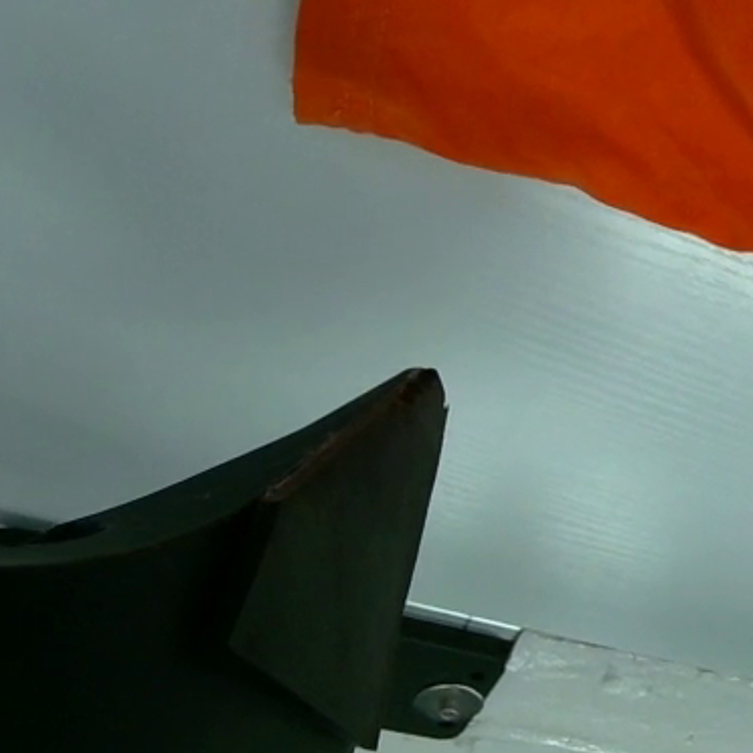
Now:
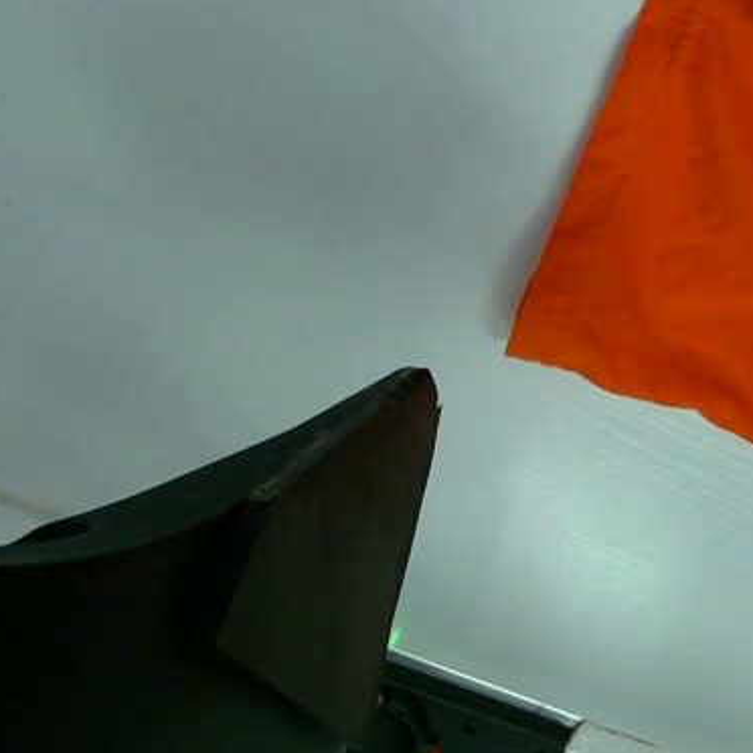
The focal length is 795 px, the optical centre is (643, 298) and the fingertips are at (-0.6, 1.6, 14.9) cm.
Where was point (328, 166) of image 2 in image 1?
out of view
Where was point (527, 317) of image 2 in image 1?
[311, 58]
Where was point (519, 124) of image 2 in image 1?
out of view
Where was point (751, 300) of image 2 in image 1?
[620, 7]
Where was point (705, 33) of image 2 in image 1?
out of view
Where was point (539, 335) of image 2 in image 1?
[336, 85]
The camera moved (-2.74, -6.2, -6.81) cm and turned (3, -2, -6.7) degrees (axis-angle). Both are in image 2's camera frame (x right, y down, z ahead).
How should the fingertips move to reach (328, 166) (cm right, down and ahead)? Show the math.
In image 1: out of view, so can't triangulate
Estimated depth: about 24.5 cm
Right of the camera = (x - centre x) * depth / focal length = (328 - 643) * 24.5 / 795 = -9.7 cm
Down from the camera = (y - centre y) * depth / focal length = (166 - 298) * 24.5 / 795 = -4.1 cm
From the fingertips = (right, down, depth) - fingertips = (-9.7, -4.1, 24.5) - (-0.6, 1.6, 14.9) = (-9.1, -5.7, 9.6) cm
Between the fingers? no
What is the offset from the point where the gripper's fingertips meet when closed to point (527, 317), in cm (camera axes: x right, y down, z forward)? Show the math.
In image 1: (311, 58)
Lens distortion: small
Corrected for the turn = (311, 58) rotated by (-3, 2, 6.7) degrees = (375, 71)
Parallax in y = 71 - 317 = -246 px
Pixels from centre = 71 - 298 = -227 px
Depth = (focal length * move down - pixels from centre * move ahead) / parallax = (795 * (-6.2) - (-227) * (-6.81)) / (-246) = (-4929 - 1545.87) / (-246) = -6474.87 / (-246) = 26.3 cm
Right of the camera = (x - centre x) * depth / focal length = (527 - 643) * 26.3 / 795 = -3.8 cm
Down from the camera = (y - centre y) * depth / focal length = (317 - 298) * 26.3 / 795 = 0.6 cm
From the fingertips = (right, down, depth) - fingertips = (-3.8, 0.6, 26.3) - (-0.6, 1.6, 14.9) = (-3.2, -1.0, 11.4) cm
Between the fingers? no
